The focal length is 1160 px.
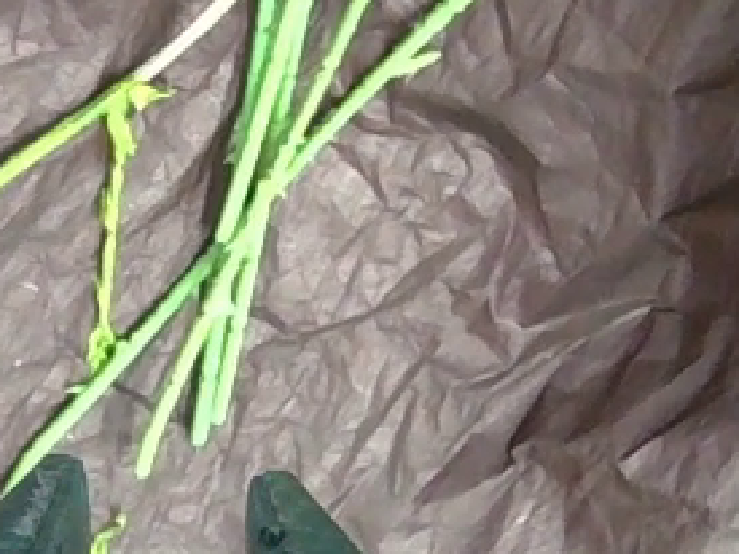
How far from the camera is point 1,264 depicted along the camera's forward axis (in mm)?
304

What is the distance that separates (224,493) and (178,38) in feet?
0.479

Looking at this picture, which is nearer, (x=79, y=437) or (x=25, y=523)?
(x=25, y=523)

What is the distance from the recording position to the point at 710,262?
40.5 cm

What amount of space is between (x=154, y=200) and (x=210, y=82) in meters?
0.036

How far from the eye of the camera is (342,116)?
345 millimetres

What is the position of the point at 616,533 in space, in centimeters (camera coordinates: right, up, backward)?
(8.1, -8.7, -40.5)

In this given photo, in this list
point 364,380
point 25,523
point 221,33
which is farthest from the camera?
point 364,380

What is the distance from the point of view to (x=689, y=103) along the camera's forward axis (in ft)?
1.371

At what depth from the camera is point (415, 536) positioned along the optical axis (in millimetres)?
419

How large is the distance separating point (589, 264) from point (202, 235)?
14.3cm

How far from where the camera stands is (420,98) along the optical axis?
1.194ft

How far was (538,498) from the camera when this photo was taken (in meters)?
0.412

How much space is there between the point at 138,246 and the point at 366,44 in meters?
0.089

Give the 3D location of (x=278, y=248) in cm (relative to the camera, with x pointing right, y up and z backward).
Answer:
(-2.9, 0.8, -35.4)

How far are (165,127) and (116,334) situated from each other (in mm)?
62

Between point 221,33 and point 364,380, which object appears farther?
point 364,380

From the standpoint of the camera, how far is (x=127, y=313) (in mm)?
331

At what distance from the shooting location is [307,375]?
0.373 metres

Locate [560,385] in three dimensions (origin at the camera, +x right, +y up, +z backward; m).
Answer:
(0.063, -0.038, -0.411)

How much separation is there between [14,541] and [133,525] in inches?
10.09

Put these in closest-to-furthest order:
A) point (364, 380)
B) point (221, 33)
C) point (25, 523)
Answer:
point (25, 523)
point (221, 33)
point (364, 380)

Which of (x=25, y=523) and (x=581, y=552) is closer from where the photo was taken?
(x=25, y=523)
